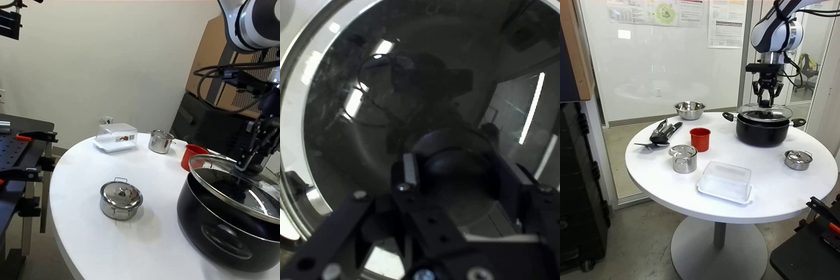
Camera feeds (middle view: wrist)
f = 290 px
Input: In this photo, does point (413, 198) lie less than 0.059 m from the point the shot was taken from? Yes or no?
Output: No
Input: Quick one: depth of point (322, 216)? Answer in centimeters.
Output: 22.5 cm
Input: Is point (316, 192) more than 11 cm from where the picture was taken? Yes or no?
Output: Yes
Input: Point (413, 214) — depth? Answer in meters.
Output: 0.100 m
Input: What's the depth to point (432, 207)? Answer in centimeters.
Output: 10.4 cm
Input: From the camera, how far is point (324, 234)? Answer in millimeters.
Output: 93 mm
